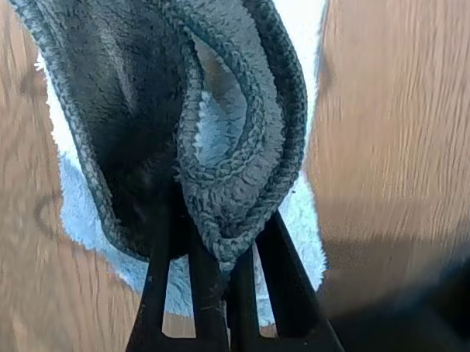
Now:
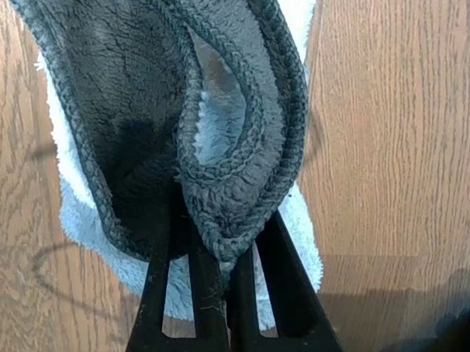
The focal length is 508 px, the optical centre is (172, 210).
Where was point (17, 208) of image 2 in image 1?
[13, 152]
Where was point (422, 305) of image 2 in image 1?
[427, 250]
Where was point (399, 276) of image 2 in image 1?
[406, 222]
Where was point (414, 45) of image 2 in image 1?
out of view
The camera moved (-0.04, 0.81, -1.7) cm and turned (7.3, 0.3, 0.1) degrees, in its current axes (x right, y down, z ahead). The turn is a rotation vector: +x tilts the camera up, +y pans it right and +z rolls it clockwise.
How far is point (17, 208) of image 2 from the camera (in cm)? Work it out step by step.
Match in image 1: (13, 152)
Lens distortion: small
Corrected for the turn = (13, 152) rotated by (-7.3, -0.3, -0.1) degrees = (11, 217)
Parallax in y = 217 − 208 = 9 px, too small to triangulate
Estimated depth ≈ 50.6 cm
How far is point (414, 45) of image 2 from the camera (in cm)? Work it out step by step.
Match in image 1: out of view, so can't triangulate
Estimated depth ≈ 43.5 cm
